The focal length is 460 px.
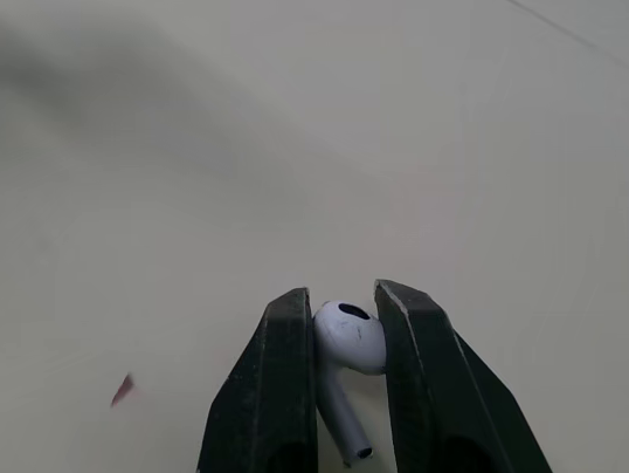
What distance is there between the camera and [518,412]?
6.4cm

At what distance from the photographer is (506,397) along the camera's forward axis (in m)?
0.065

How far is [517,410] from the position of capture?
0.064 metres

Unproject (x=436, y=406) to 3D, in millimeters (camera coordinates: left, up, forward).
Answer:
(-17, -23, 62)

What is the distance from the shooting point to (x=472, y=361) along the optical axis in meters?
0.069

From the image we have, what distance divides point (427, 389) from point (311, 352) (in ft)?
0.060

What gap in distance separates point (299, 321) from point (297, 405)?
0.016 m

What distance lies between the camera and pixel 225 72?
18.4cm

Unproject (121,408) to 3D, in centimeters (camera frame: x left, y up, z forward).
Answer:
(4.2, -3.7, 9.5)

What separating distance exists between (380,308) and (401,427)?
2.3 centimetres

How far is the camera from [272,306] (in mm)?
80

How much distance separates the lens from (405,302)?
80 millimetres

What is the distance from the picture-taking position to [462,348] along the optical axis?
7.0 cm

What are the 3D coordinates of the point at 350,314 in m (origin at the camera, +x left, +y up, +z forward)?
(-0.007, -0.015, 0.088)

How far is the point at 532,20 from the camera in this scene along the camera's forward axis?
234 mm
